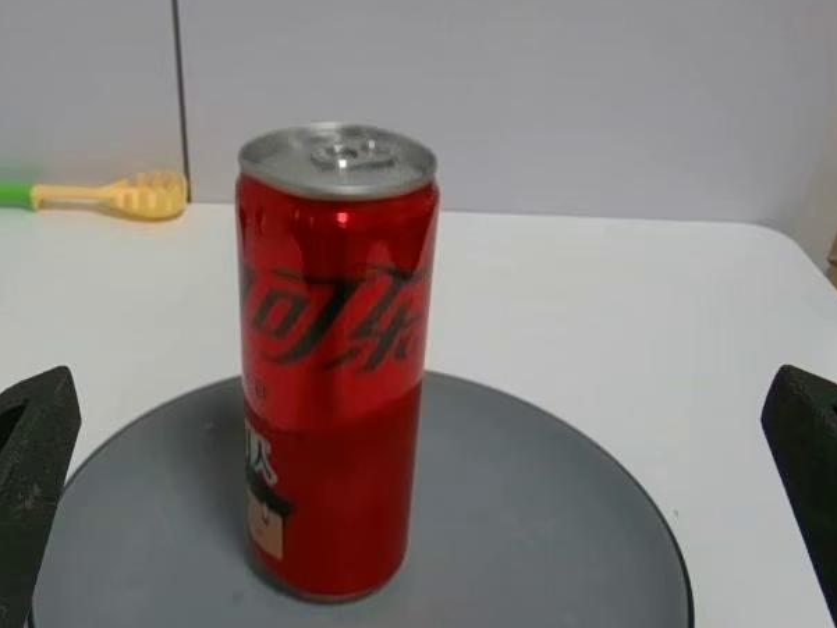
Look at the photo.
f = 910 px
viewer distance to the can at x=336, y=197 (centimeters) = 22.3
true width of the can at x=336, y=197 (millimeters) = 52
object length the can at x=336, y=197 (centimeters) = 15.2
